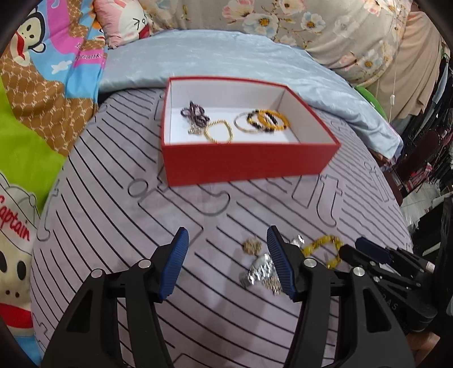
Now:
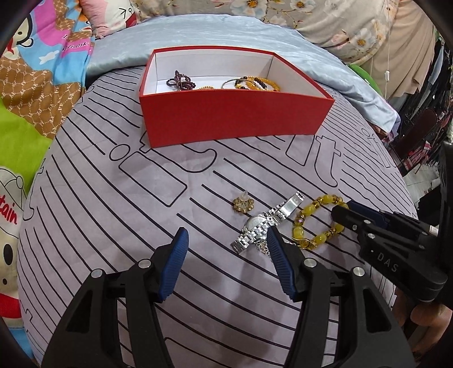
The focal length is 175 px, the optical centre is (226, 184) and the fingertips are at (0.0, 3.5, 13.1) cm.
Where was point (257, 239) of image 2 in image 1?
[263, 277]
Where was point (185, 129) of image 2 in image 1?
[201, 172]
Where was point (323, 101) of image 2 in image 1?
[331, 147]
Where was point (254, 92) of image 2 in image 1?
[269, 145]
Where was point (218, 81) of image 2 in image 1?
[231, 114]
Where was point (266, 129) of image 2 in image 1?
[275, 171]
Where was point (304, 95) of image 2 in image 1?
[313, 143]
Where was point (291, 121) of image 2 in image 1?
[299, 164]
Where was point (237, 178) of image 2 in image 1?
[247, 221]
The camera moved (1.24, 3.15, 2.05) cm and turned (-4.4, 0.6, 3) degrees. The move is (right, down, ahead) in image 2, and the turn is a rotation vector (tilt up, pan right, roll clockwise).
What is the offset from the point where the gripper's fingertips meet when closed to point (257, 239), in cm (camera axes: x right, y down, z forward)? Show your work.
In image 1: (263, 277)
Lens distortion: too large to triangulate
Estimated depth ≈ 14.0 cm
Right of the camera ≈ 2.6 cm
Down from the camera ≈ 4.7 cm
Offset = (right, down, depth) − fingertips = (2.6, 4.7, 14.0) − (0.0, 3.5, 13.1) = (2.6, 1.2, 0.9) cm
Would the fingertips close on that exact spot? maybe
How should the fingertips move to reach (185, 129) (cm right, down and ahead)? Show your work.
In image 1: (201, 172)
Lens distortion: too large to triangulate
Estimated depth ≈ 16.7 cm
Right of the camera ≈ -4.2 cm
Down from the camera ≈ -5.6 cm
Offset = (right, down, depth) − fingertips = (-4.2, -5.6, 16.7) − (0.0, 3.5, 13.1) = (-4.2, -9.1, 3.6) cm
Would the fingertips close on that exact spot? no
